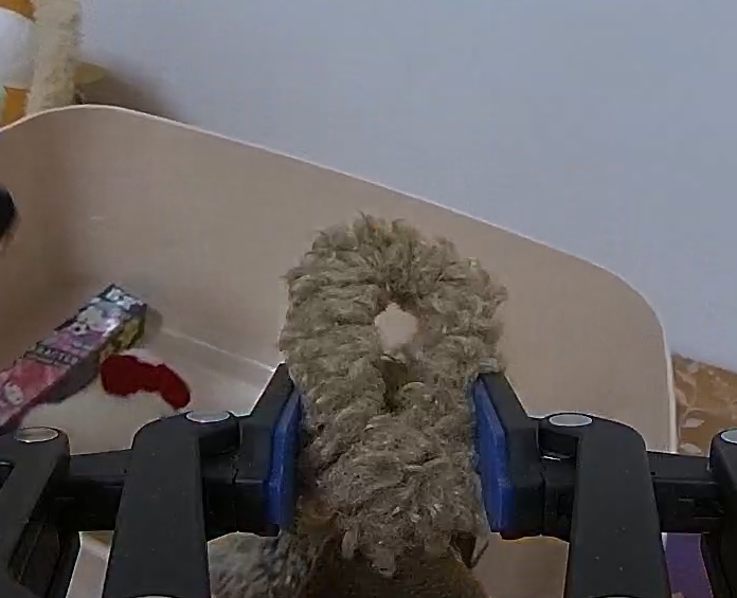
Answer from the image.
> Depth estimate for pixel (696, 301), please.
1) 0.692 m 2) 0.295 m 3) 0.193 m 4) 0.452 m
4
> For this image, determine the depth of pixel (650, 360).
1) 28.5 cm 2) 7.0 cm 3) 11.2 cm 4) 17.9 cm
1
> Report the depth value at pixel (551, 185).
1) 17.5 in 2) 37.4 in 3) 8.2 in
1
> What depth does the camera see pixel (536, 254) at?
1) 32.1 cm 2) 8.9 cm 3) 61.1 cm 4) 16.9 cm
1
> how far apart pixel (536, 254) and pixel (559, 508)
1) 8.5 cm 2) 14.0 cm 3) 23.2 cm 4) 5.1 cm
3
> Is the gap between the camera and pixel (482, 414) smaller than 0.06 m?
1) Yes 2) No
2
